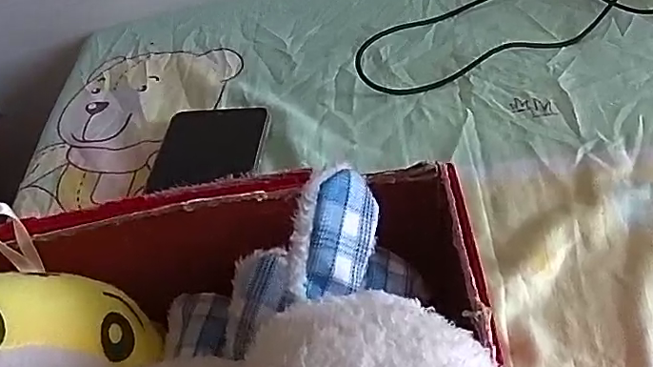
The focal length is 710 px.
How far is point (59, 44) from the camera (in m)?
0.643
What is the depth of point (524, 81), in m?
0.489
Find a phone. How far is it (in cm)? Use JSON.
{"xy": [214, 144], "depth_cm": 47.1}
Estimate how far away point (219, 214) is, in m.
0.271
